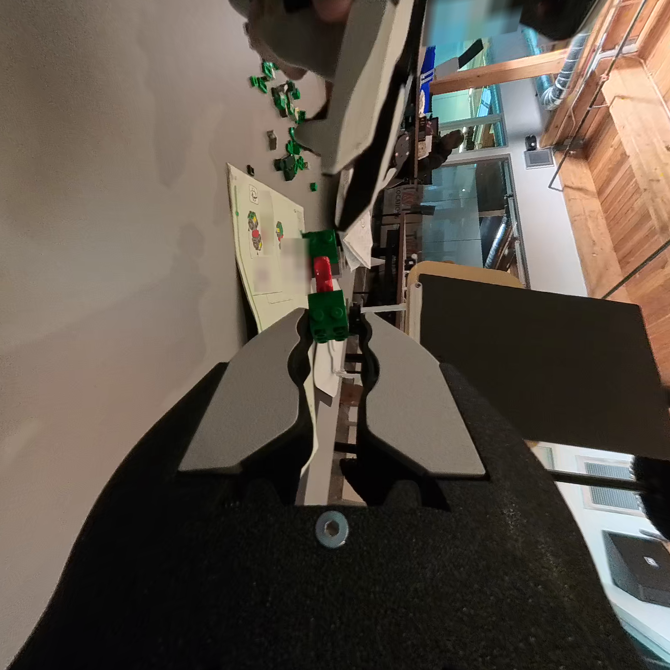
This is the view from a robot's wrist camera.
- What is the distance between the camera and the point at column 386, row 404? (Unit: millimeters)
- around 79 mm
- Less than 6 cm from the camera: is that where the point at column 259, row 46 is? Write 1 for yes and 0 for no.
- 0
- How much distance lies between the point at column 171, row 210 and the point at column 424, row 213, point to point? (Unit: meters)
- around 4.055 m
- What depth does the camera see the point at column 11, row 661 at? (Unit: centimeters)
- around 11.8 cm
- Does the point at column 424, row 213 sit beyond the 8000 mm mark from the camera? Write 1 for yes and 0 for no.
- 0
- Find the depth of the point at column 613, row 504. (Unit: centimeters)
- around 289.5 cm
